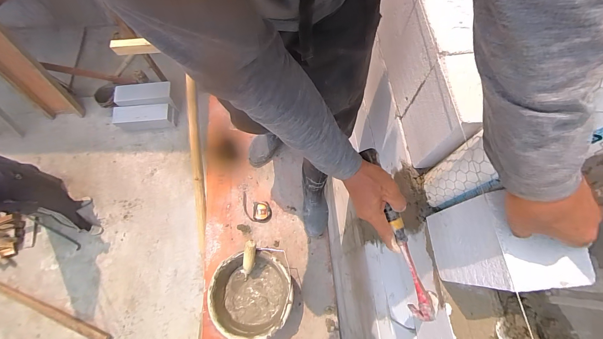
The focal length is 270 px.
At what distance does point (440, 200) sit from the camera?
0.51m

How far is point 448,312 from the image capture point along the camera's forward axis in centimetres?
49.7

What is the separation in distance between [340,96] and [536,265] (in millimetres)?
399

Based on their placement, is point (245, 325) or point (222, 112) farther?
point (222, 112)

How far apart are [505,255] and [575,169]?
15.0cm

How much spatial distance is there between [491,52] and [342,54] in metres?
0.32

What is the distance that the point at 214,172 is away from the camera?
45.77 inches

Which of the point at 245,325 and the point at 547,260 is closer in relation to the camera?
the point at 547,260

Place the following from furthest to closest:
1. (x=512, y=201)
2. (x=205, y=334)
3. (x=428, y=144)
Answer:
1. (x=205, y=334)
2. (x=428, y=144)
3. (x=512, y=201)

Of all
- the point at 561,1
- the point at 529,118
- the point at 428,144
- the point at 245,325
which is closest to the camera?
the point at 561,1

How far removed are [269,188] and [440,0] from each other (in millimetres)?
797

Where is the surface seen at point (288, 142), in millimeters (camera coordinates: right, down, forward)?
(-18, -38, 388)

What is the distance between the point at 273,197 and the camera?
1.07m

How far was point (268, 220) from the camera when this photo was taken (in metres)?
1.04

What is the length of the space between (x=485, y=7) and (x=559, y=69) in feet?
0.21

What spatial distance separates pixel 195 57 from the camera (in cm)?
26.3

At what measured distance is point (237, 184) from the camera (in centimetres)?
111.1

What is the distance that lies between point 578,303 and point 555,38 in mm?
431

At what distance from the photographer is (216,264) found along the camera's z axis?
3.302 feet

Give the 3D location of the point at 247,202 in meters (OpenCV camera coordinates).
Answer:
(-0.212, 0.129, 1.074)

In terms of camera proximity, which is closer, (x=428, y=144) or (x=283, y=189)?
(x=428, y=144)

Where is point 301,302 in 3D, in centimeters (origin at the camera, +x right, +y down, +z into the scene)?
(-0.1, 46.1, 95.4)

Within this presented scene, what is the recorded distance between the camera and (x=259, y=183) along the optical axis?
3.603 ft
